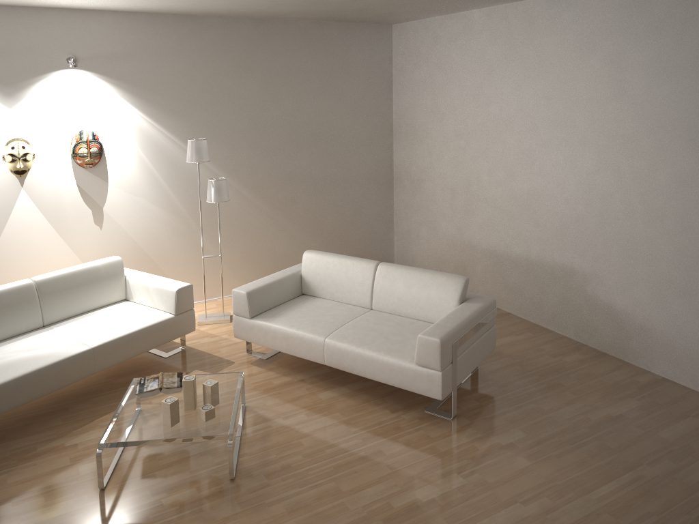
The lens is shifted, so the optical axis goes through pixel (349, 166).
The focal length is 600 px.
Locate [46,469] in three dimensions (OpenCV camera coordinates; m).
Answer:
(-1.69, 1.69, 3.32)

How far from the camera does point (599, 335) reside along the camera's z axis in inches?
185

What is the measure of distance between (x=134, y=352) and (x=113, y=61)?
2558 mm

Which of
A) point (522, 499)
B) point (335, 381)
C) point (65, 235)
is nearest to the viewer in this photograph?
point (522, 499)

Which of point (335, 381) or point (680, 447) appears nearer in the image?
point (680, 447)

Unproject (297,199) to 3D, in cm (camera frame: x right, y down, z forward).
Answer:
(-55, 35, 639)

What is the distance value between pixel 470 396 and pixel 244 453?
1.55 m

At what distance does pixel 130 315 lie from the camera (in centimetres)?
453

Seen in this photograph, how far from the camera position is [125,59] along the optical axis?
212 inches

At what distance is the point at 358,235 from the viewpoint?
6828mm

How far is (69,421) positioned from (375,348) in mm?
2003

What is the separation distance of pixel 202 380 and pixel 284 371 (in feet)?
2.62

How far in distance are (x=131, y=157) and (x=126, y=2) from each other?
1.43 m

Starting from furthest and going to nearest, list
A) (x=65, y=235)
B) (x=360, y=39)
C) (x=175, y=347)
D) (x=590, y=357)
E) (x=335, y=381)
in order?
(x=360, y=39), (x=65, y=235), (x=175, y=347), (x=590, y=357), (x=335, y=381)

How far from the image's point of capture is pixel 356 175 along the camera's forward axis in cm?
674

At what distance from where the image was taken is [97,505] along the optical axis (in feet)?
9.91

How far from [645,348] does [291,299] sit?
8.81 feet

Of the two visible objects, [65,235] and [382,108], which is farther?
[382,108]

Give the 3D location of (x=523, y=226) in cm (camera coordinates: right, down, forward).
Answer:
(154, 54, 530)

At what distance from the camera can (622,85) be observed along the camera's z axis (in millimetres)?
4356

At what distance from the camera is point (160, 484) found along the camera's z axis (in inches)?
125

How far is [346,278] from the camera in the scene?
15.5 feet

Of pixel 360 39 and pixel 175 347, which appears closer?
pixel 175 347
